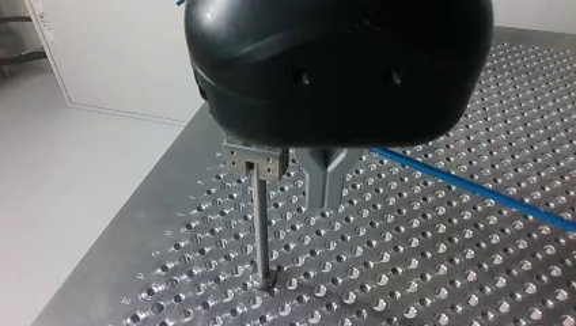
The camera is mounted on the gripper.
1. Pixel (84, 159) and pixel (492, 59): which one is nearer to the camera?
pixel (492, 59)
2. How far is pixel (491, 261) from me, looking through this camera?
0.305 m
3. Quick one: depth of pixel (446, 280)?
0.292 m
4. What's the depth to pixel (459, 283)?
0.291 m
